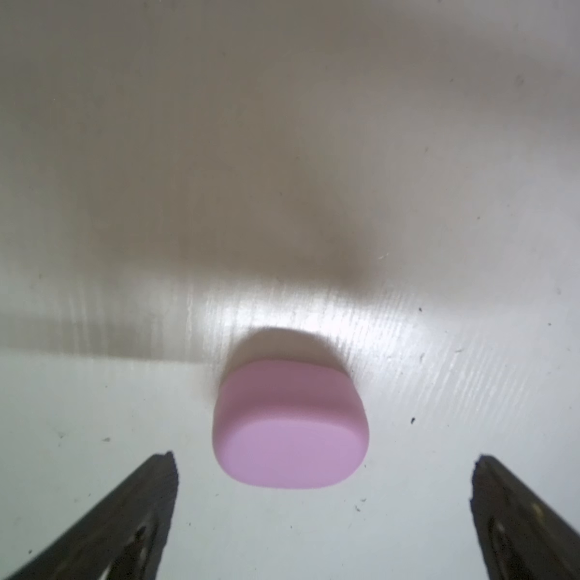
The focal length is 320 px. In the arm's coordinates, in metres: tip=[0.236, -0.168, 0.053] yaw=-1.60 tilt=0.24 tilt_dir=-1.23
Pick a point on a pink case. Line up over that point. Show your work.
Pink case: pixel (289, 431)
Spot straight below the gripper: (312, 429)
Offset right in the image ~ -0.007 m
Offset up in the image ~ 0.000 m
Image right, in the arm's axes = (cos(yaw), sin(yaw)) = (cos(-1.60), sin(-1.60)) = (-0.029, -1.000)
Image up, in the arm's axes = (-sin(yaw), cos(yaw)) = (1.000, -0.029)
Move = offset right * image right + offset up * image up = -0.007 * (-0.029, -1.000) + 0.000 * (1.000, -0.029) = (0.000, 0.007) m
Goal = tip + move = (0.236, -0.168) + (0.000, 0.007) = (0.236, -0.161) m
Length of the move = sqrt(0.000**2 + 0.007**2) = 0.007 m
Already lined up (within 0.02 m)? 0.007 < 0.02, so yes
